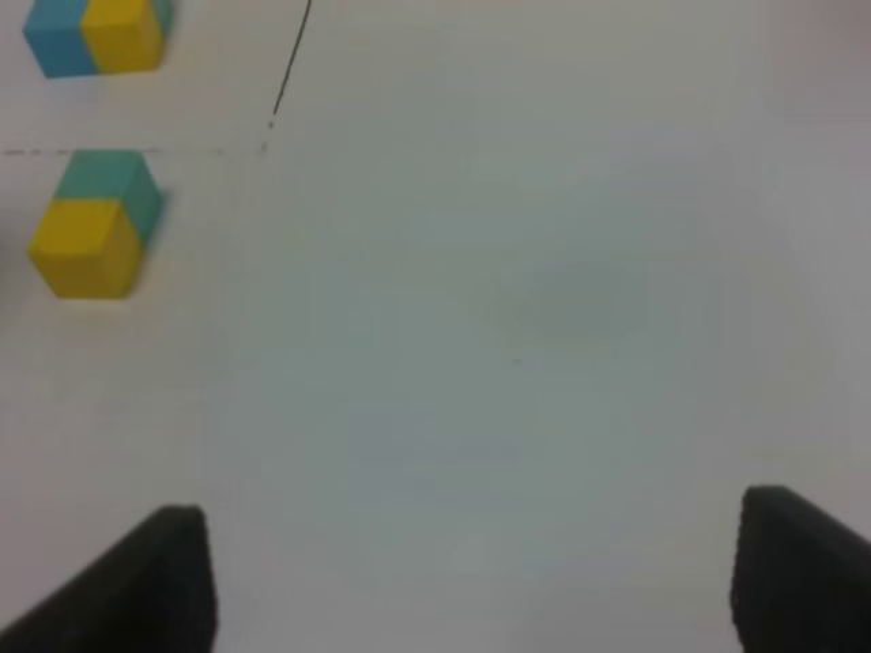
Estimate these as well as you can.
<question>How much more must the gripper move forward for its fingers to be level with the teal-green cube located at (98, 173) in cm? Answer in a sentence.</question>
<answer>The forward distance from the fingertips along the gripper's pointing direction to the teal-green cube located at (98, 173) is 36.0 cm.</answer>
<question>Does reaching the yellow cube located at (86, 250) mean moving the hand left or right? Answer in a sentence.</question>
<answer>To line up with the yellow cube located at (86, 250), the gripper must shift left.</answer>
<question>With respect to the gripper, is the teal-green cube located at (98, 173) located on the left or on the right? Answer in a sentence.</question>
<answer>For alignment with the teal-green cube located at (98, 173), the direction of travel is left.</answer>
<question>gripper pushed 50 cm where it points... still short of the yellow cube located at (86, 250)? True or false?</question>
<answer>false</answer>
